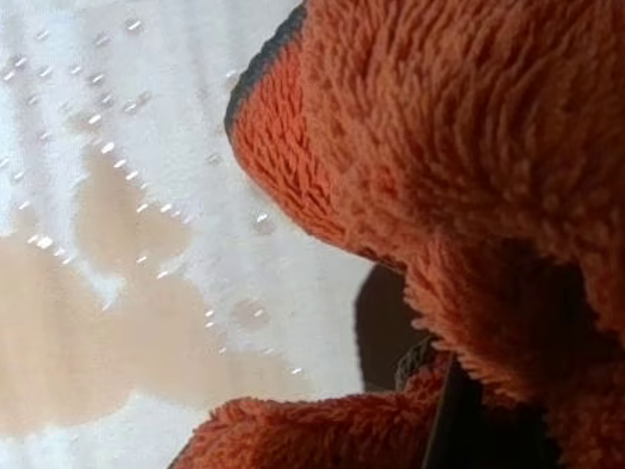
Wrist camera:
[request] Looking at this photo, what's the depth of the surface at (219, 30)?
[reply] 193 millimetres
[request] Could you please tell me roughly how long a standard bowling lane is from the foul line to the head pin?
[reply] About 18 metres (60 feet).
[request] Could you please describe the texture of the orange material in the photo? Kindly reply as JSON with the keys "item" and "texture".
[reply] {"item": "orange material", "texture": "fluffy, with short shaggy tufts"}
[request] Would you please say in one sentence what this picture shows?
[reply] It shows a close-up of fluffy orange fabric in front of a pale surface with a light brown patch and small shiny droplet-like spots.
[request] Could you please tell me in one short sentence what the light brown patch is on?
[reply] The light brown patch is on a pale, whitish surface.
